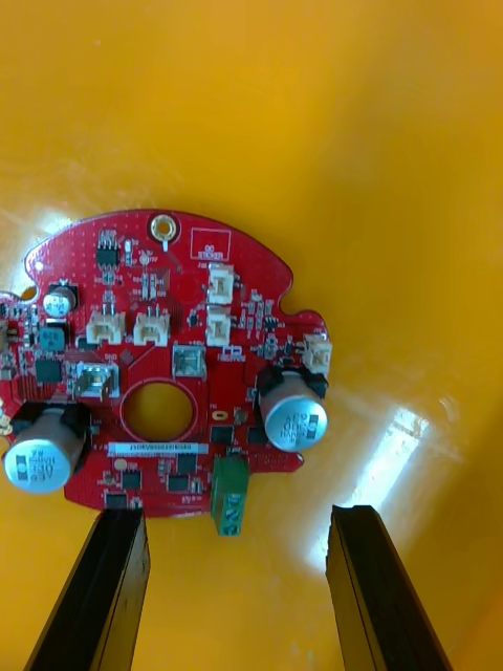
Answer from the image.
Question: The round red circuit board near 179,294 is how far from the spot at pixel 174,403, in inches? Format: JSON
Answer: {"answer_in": 1.3}

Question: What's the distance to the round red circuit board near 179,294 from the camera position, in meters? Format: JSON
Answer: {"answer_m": 0.105}

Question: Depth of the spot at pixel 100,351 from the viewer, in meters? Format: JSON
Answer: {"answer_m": 0.106}

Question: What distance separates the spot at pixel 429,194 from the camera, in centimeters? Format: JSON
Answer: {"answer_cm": 11.9}

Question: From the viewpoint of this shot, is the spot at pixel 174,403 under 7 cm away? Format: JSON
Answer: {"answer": false}

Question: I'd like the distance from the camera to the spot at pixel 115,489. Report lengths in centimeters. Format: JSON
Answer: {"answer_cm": 11.9}

